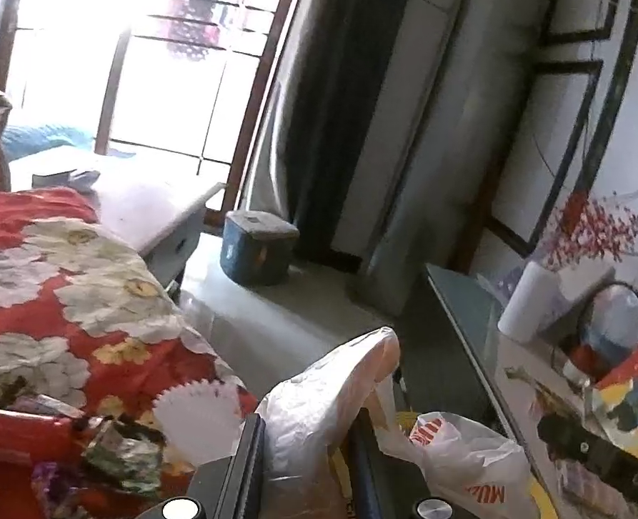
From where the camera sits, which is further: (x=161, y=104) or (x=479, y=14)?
(x=161, y=104)

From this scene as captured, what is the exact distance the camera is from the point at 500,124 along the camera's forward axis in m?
1.72

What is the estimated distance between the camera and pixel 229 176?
229.2cm

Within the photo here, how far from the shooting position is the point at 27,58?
6.549 feet

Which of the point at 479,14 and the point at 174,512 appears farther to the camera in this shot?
the point at 479,14

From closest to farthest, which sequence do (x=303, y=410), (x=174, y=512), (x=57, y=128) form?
(x=174, y=512) → (x=303, y=410) → (x=57, y=128)

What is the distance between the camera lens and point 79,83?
6.897ft

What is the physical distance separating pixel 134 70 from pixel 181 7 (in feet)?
1.42

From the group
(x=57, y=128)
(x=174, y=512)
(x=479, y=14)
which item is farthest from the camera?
(x=57, y=128)

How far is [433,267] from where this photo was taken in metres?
1.36

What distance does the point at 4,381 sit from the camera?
25.2cm

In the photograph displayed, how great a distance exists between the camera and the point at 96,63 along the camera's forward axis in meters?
2.07

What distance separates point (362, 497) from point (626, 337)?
110.0cm

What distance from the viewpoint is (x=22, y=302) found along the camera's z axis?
338 millimetres

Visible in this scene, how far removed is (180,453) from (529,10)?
2.04m

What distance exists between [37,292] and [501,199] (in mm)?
1809

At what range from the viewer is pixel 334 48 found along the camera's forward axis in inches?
69.29

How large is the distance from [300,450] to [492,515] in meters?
0.06

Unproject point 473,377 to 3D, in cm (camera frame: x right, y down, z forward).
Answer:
(32.6, 23.9, 85.8)

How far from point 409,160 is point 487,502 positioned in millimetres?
1808

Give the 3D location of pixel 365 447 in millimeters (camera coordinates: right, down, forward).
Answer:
(10, 40, 89)

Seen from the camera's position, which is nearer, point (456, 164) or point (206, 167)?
point (456, 164)

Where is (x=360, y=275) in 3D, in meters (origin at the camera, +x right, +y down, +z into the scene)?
(0.189, 0.071, 2.005)
